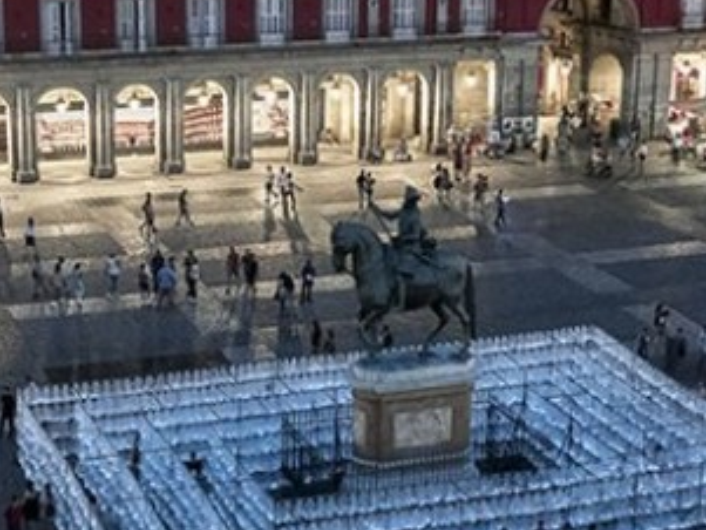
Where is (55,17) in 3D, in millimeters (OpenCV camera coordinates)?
(-10501, -8722, 64249)

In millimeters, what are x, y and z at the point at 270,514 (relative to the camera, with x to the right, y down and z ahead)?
(-1528, 4648, 33762)

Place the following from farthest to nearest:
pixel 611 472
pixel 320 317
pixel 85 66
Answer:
pixel 85 66 → pixel 320 317 → pixel 611 472

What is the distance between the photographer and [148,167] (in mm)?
67663

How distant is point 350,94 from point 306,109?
331 cm

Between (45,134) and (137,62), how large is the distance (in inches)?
186

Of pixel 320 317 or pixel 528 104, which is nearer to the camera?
pixel 320 317

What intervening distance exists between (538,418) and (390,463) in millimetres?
4835

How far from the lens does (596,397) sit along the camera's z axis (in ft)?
133

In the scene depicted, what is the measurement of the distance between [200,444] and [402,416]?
4.46m

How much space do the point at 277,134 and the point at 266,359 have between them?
26749 millimetres

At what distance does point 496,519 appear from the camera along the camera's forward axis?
34048 mm

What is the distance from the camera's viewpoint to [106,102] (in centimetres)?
6545

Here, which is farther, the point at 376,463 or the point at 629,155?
the point at 629,155

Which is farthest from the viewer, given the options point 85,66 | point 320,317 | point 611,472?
point 85,66

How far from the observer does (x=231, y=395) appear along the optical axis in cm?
3967

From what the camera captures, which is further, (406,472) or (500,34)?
(500,34)

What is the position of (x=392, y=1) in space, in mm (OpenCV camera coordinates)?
(1510, -9982, 68884)

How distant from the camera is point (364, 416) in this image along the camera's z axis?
36368mm

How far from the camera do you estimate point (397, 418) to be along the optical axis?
36.4 metres

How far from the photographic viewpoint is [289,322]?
48.8 metres

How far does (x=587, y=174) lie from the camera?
68315 millimetres

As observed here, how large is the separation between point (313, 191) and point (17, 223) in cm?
1101
